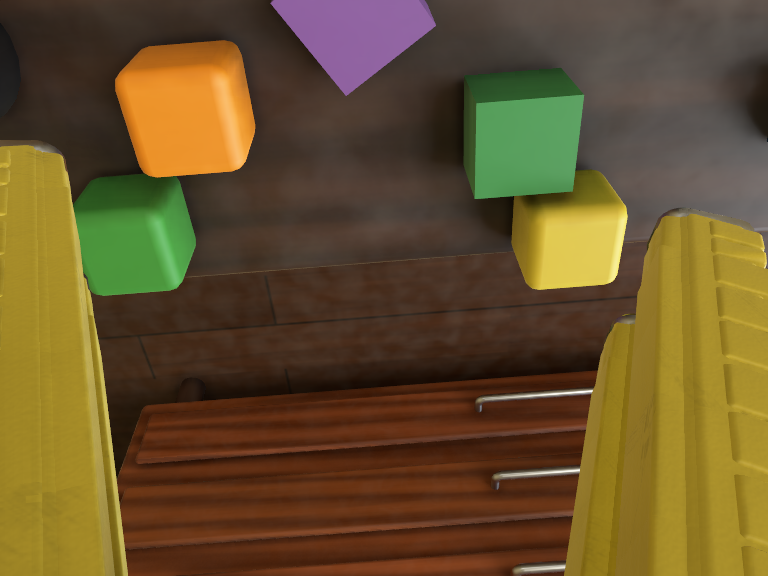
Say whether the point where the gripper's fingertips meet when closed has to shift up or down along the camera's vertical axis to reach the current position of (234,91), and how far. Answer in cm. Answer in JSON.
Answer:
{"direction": "up", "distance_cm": 8.7}

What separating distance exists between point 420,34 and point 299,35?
55 mm

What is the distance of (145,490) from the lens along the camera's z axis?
3.788 ft

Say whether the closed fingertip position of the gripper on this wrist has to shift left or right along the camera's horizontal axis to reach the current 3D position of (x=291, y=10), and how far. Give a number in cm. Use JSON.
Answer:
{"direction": "left", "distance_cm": 3.7}

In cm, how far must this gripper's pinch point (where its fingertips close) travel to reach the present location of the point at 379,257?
27.0

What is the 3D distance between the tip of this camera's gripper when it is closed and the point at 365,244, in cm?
26.5

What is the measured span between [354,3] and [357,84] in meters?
0.036

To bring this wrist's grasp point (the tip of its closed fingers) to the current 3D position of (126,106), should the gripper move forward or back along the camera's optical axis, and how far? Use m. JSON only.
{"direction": "forward", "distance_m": 0.151}

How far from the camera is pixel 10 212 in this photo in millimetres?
104

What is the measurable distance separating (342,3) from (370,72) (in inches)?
1.30

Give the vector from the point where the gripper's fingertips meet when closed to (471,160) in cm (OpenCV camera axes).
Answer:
(5.2, -6.2, 20.0)

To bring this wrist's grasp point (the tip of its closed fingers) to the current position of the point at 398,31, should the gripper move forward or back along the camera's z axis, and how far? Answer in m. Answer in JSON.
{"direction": "forward", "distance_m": 0.146}

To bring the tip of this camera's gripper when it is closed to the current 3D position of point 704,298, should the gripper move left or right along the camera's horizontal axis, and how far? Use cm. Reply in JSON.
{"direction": "right", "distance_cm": 5.9}

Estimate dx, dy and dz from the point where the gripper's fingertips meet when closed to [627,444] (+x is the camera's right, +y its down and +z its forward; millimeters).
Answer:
(41, 31, -50)

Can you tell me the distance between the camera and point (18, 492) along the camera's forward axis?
0.065 m

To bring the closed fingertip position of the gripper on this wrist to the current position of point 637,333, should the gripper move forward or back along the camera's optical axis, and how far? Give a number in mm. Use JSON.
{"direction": "back", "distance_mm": 29}

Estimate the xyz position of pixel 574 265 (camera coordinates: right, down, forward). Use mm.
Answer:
(107, -13, 360)

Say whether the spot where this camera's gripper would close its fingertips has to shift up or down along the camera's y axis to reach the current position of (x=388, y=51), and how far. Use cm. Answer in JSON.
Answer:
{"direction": "up", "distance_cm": 10.3}

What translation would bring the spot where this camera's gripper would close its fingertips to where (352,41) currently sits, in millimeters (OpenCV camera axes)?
(-10, -107, 148)

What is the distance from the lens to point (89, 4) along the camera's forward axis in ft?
1.052
